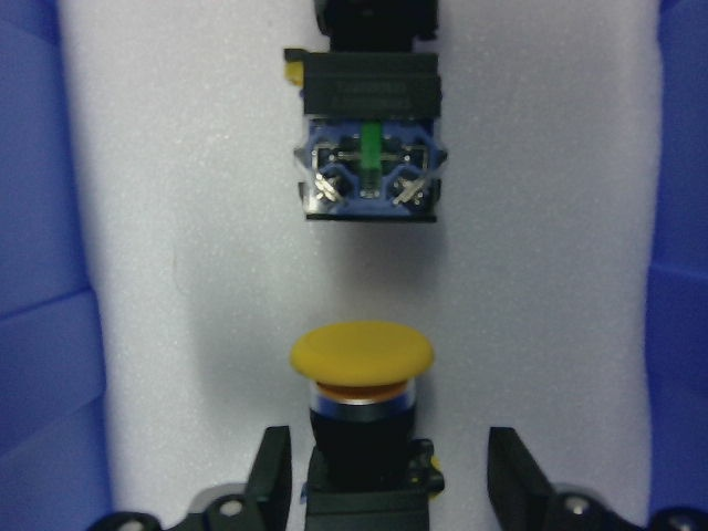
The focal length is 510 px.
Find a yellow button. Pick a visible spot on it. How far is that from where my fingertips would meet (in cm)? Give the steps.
Where the fingertips would meet: at (396, 451), depth ≈ 16.0 cm
Yellow button: at (357, 353), depth ≈ 13.3 cm
Ahead = object depth − fingertip depth = 13.3 − 16.0 = -2.7 cm
Right of the fingertips ≈ -1.2 cm
Down from the fingertips ≈ -3.5 cm
Distance = √(ahead² + right² + down²) = √((-2.7)² + (-1.2)² + (-3.5)²) = 4.6 cm
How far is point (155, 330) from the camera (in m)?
0.160
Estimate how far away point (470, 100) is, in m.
0.150
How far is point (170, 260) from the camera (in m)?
0.157
